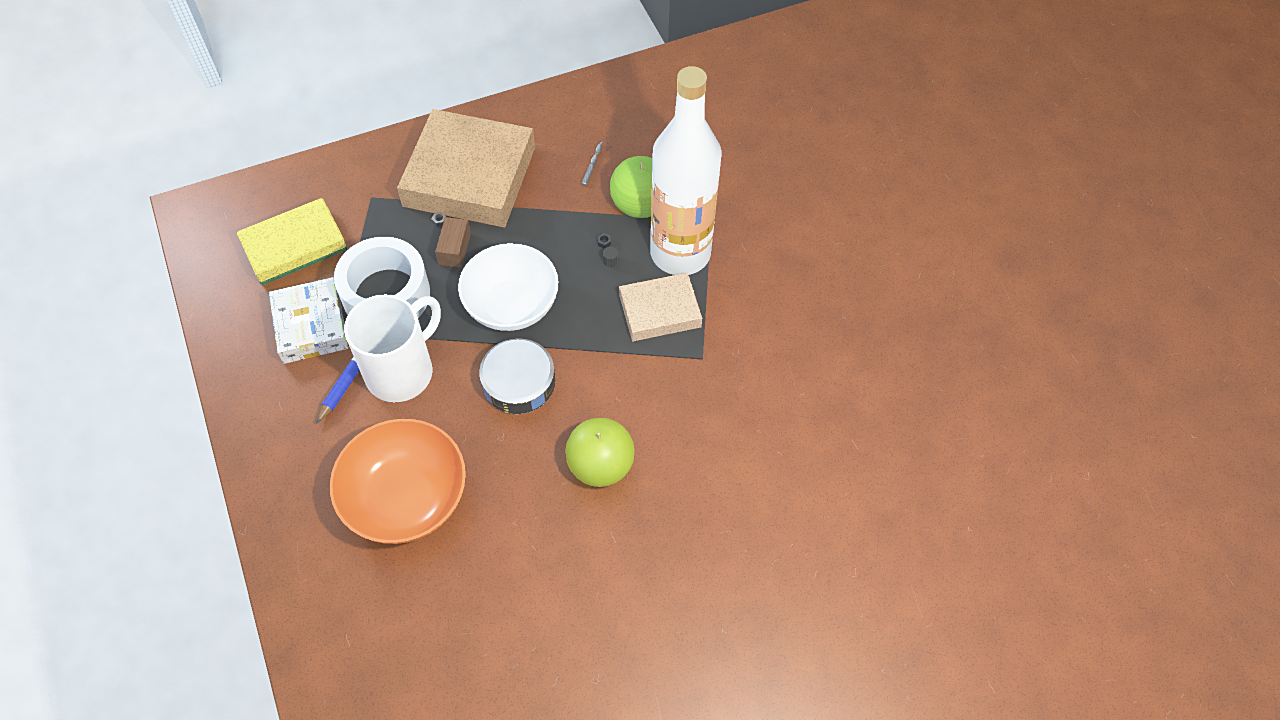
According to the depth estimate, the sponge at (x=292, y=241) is 1.37 m from the camera.
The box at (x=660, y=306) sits 1.33 m from the camera.
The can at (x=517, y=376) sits 1.27 m from the camera.
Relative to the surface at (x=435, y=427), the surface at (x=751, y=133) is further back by 0.27 m.
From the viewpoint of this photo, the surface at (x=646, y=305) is 1.33 m away.
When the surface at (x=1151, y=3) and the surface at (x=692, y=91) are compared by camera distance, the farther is the surface at (x=1151, y=3).
